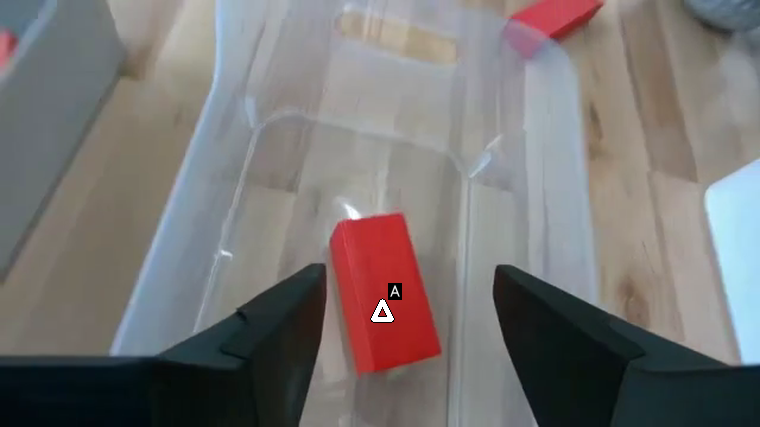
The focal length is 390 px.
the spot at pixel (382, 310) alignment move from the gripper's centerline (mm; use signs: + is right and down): [-10, 31]
